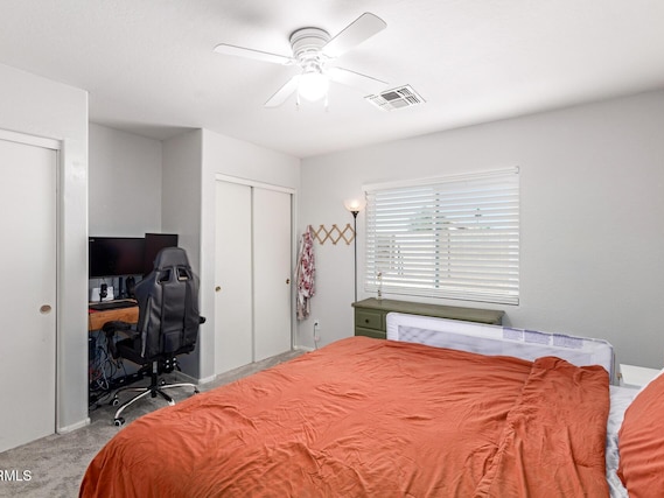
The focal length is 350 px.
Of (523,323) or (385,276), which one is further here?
(385,276)

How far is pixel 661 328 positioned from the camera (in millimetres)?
2743

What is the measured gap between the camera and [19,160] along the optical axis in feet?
7.75

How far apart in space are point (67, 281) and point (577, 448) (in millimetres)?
3124

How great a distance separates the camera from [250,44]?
2076mm

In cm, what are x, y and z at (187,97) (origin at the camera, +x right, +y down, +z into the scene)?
(-116, -121, 278)

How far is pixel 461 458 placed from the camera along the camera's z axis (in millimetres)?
1157

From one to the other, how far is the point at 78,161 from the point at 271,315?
8.55 ft

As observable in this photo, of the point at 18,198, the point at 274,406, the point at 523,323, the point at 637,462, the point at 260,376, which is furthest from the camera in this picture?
the point at 523,323

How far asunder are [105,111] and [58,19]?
4.60ft

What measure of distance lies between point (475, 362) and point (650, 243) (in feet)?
5.98

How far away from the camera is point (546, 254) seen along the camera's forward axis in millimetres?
3157

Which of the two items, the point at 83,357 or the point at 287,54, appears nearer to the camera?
the point at 287,54

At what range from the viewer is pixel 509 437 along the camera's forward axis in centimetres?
125

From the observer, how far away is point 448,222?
3682 millimetres

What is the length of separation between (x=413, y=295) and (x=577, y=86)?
2293mm

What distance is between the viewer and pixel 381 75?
2488 mm

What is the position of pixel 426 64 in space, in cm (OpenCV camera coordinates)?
(62, -121, 234)

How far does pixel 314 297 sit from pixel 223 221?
60.9 inches

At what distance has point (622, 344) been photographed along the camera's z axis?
286 cm

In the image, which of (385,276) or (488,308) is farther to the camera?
(385,276)

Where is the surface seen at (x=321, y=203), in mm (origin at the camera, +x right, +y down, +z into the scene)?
(-143, -587, 4549)

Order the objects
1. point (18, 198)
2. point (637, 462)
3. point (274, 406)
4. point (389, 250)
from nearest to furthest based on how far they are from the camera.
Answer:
1. point (637, 462)
2. point (274, 406)
3. point (18, 198)
4. point (389, 250)
